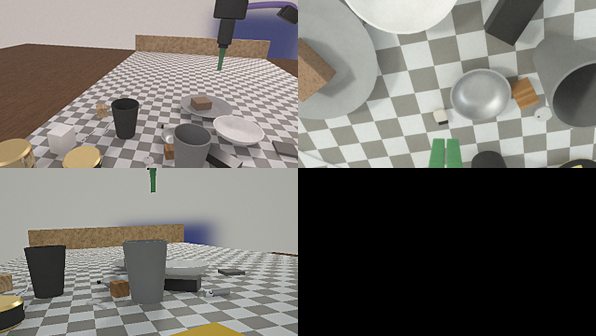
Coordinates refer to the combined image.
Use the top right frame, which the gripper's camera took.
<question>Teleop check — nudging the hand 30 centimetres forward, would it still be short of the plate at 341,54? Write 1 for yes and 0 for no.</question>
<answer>0</answer>
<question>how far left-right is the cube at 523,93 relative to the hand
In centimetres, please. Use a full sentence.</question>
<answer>The lateral shift required before the jaws line up with the cube at 523,93 is 10.5 centimetres to the right.</answer>
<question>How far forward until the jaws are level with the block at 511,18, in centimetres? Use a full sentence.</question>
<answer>Only counting the approach direction, the block at 511,18 is forward of the fingertip plane by 18.9 centimetres.</answer>
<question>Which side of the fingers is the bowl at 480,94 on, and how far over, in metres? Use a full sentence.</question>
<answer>To line the gripper up with the bowl at 480,94, it needs to move 0.050 metres to the right.</answer>
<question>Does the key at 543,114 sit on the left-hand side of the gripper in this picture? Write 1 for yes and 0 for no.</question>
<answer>0</answer>
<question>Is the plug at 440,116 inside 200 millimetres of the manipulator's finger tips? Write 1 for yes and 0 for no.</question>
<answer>0</answer>
